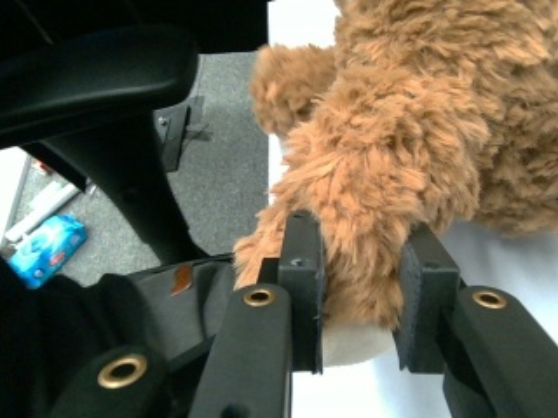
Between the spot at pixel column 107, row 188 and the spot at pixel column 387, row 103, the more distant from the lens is the spot at pixel column 107, row 188.
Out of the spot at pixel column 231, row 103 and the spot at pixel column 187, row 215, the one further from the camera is the spot at pixel column 231, row 103.
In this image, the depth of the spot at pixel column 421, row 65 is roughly 0.102 metres.
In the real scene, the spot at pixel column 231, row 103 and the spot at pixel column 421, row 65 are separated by 1.349 metres, point to point.
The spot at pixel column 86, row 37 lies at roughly 0.309 metres from the camera.
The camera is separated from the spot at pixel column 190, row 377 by 0.066 metres.
